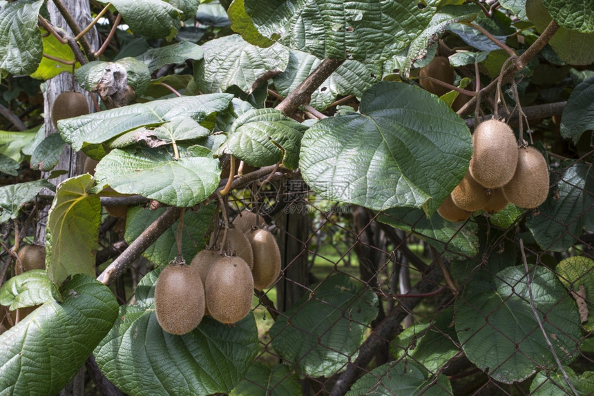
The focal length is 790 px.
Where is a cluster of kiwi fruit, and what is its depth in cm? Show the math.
Pixel: (218, 279)
Endpoints: (159, 323), (273, 237)
Span in the image = √((273 − 159)² + (323 − 237)²) = 143 px
Physical span ≈ 12.7 cm
Distance from the camera = focal length × physical span ÷ span in the image = 790 × 12.7 ÷ 143 = 70.2 cm
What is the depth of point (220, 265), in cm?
70.3
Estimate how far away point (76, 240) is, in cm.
73.6
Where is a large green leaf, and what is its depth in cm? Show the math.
Pixel: (138, 117)
Endpoints: (61, 134), (232, 98)
Span in the image = √((232 − 61)² + (134 − 98)²) = 175 px
Physical span ≈ 16.5 cm
Distance from the camera = focal length × physical span ÷ span in the image = 790 × 16.5 ÷ 175 = 74.5 cm
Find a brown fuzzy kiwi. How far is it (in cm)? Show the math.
Pixel: (179, 299)
Endpoints: (177, 264), (179, 334)
Span in the image = √((179 − 177)² + (334 − 264)²) = 70 px
Physical span ≈ 6.2 cm
Distance from the camera = focal length × physical span ÷ span in the image = 790 × 6.2 ÷ 70 = 70.0 cm
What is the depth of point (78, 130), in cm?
74.2
